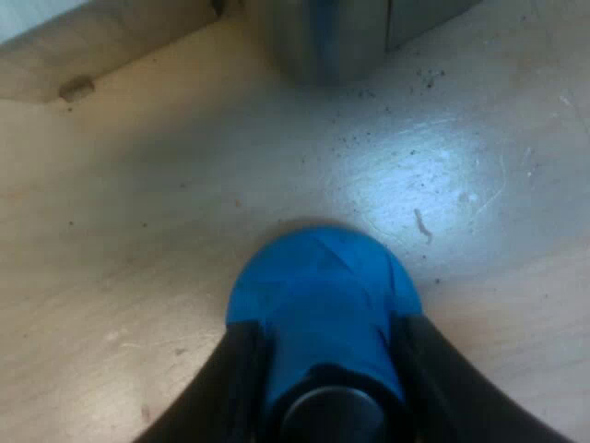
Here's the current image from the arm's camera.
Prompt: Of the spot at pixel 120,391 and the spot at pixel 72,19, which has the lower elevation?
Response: The spot at pixel 120,391.

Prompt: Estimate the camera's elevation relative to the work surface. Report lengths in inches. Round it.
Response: Approx. 6 inches.

